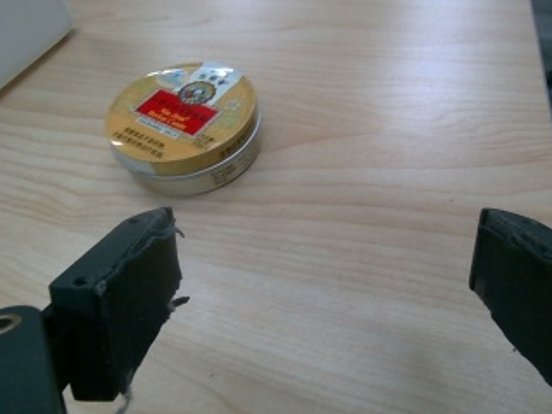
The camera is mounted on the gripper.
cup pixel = no cup visible
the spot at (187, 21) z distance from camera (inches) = 11
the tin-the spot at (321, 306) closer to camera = spot at (321, 306)
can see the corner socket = no
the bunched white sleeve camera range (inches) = not in this picture
